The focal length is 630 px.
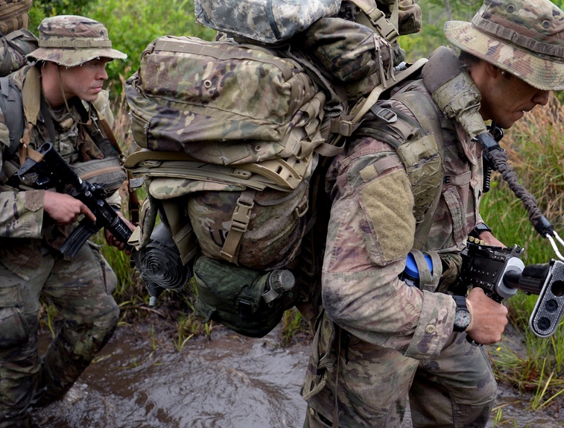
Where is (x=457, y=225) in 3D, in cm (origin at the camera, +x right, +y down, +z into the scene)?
(67, 4, 237)

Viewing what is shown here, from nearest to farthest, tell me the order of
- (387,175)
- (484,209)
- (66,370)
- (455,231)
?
(387,175), (455,231), (66,370), (484,209)

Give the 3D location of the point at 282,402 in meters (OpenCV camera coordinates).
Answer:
(0.01, 1.20, 4.02)

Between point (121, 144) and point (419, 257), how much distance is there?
3881mm

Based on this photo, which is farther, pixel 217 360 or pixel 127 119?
pixel 127 119

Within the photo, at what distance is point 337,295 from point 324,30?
0.86 meters

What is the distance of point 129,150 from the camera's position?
5.56 m

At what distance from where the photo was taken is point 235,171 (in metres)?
2.03

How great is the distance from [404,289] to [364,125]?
578 mm

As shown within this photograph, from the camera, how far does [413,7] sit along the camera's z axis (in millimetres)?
2504

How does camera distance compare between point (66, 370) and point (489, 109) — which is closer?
point (489, 109)

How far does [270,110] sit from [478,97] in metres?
0.76

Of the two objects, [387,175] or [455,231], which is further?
[455,231]

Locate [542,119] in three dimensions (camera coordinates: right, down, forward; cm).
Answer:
(217, -79, 515)

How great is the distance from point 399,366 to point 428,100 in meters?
1.00

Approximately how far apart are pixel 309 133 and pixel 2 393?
262cm

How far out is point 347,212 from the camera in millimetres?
2031

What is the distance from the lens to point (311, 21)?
6.49 feet

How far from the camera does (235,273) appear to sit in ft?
7.20

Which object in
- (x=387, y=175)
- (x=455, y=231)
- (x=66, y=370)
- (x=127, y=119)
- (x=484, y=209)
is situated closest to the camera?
(x=387, y=175)

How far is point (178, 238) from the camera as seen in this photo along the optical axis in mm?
2291

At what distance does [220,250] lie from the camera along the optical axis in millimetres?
2145

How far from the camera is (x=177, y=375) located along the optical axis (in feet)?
14.2
